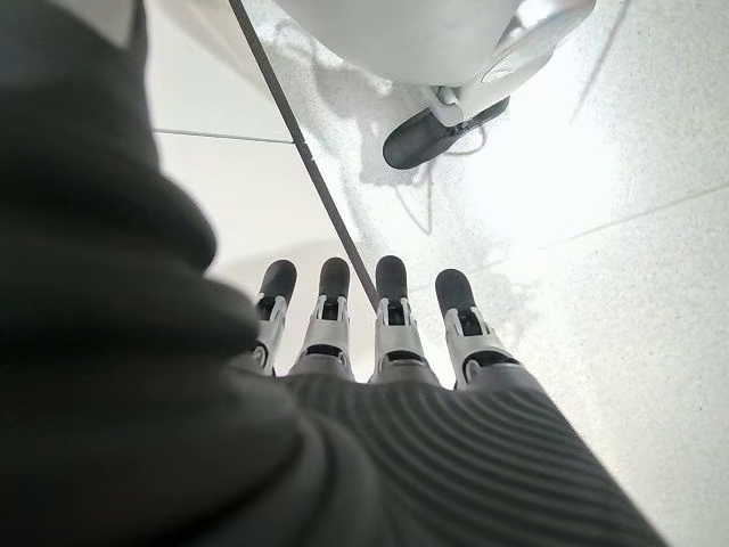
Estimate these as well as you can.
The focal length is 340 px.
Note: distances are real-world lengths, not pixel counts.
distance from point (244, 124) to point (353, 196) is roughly 228 millimetres
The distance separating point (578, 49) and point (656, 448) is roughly 614 millimetres.
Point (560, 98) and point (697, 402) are 498 millimetres apart.
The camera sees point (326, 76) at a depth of 534 millimetres.
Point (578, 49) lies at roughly 435 millimetres from the camera.
